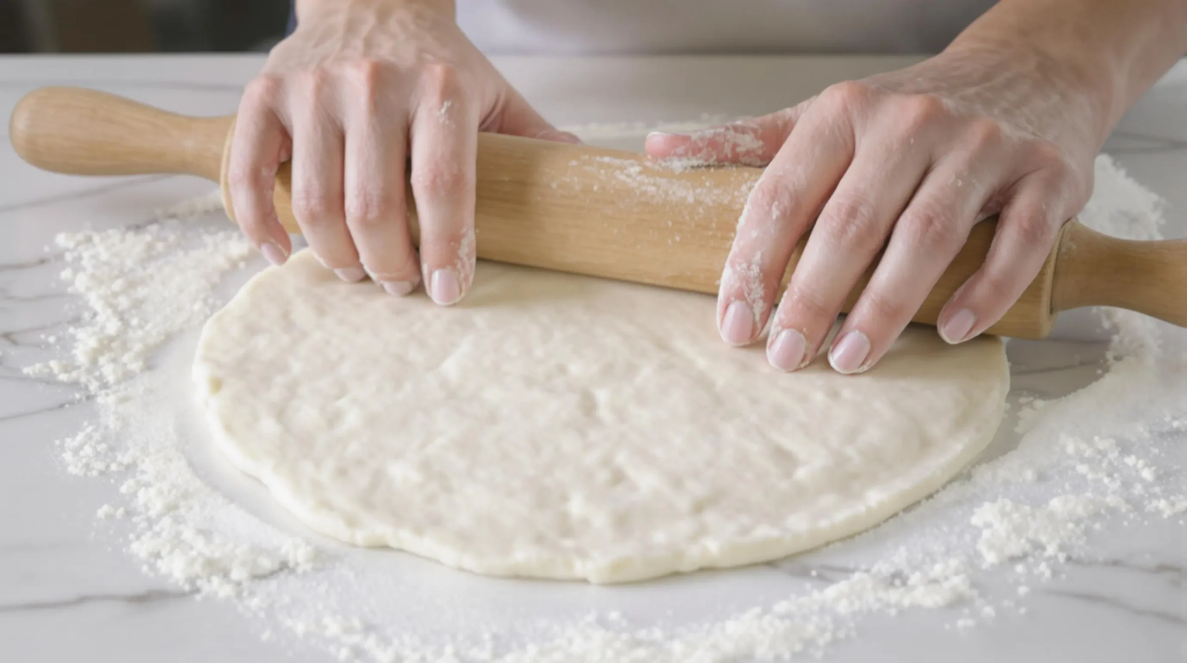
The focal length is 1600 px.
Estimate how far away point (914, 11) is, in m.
0.764
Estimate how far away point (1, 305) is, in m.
0.616
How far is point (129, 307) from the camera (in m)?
0.610
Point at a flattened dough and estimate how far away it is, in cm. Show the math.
Position in the image: (575, 423)
Edges: (201, 388), (972, 453)
Size in pixels = sqrt((972 - 201)**2 + (453 - 388)**2) = 774 px
Physical size ~ 25.5 cm
Distance = focal length * physical size / size in pixels = 1600 * 25.5 / 774 = 52.7 cm
